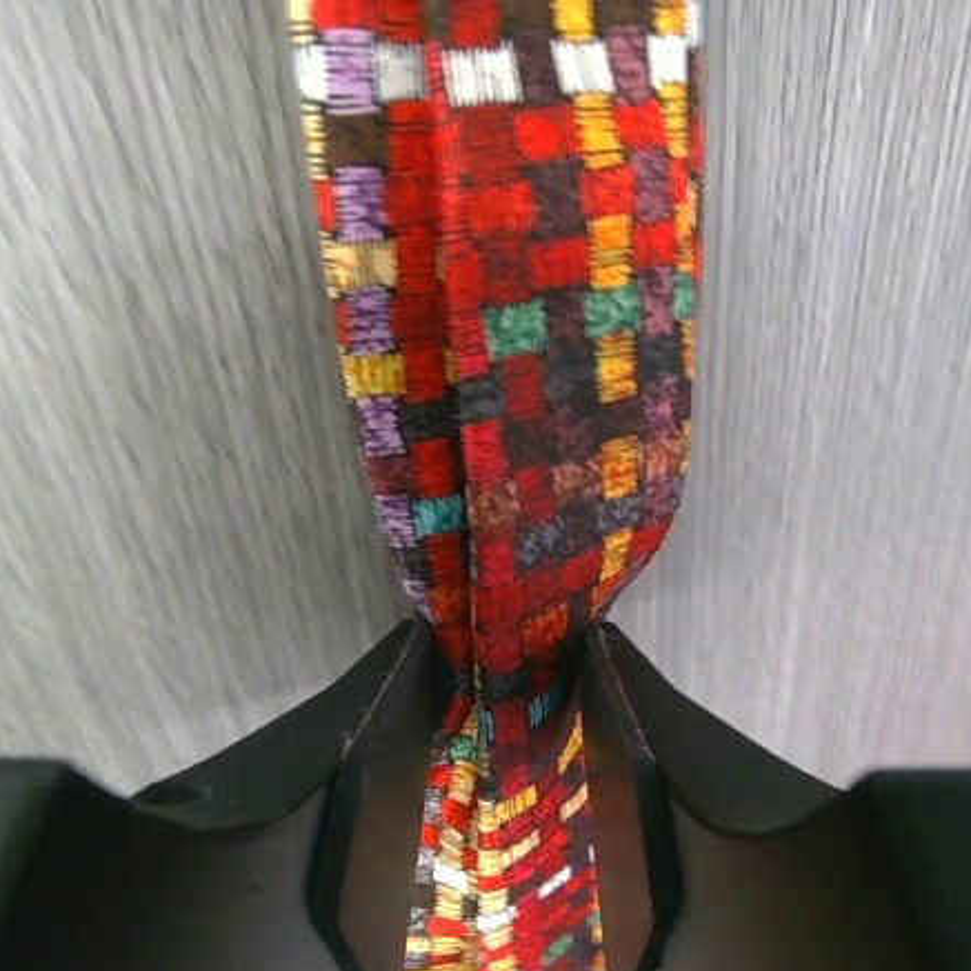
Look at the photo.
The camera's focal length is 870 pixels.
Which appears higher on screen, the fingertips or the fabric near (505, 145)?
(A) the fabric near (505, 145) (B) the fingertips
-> A
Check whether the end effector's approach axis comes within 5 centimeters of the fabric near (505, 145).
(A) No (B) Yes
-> A
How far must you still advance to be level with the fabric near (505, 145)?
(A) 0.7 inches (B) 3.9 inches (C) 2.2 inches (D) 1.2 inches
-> A
